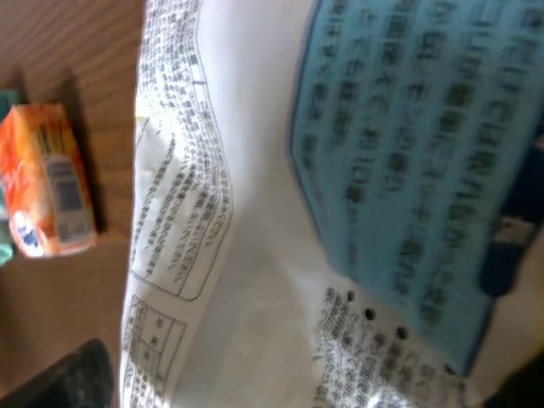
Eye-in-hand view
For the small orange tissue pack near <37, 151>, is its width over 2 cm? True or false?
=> True
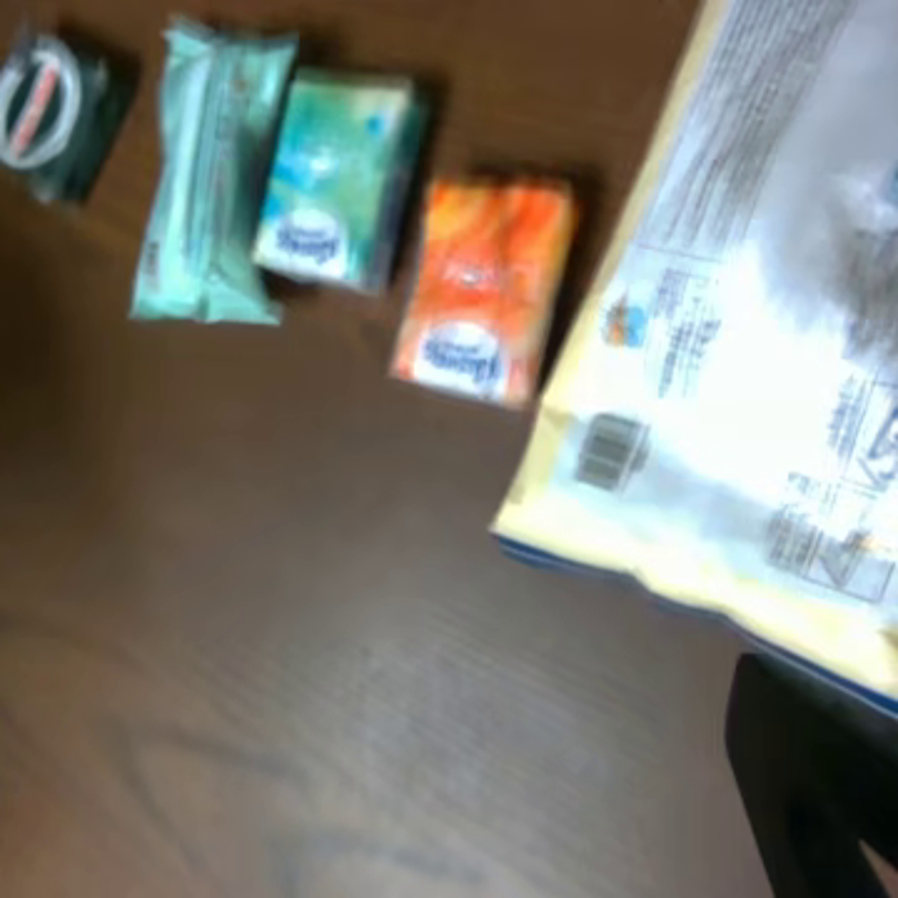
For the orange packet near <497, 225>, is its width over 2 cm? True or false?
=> True
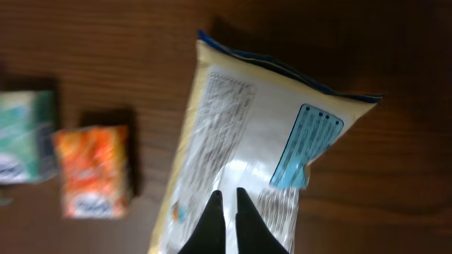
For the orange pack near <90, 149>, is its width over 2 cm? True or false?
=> True
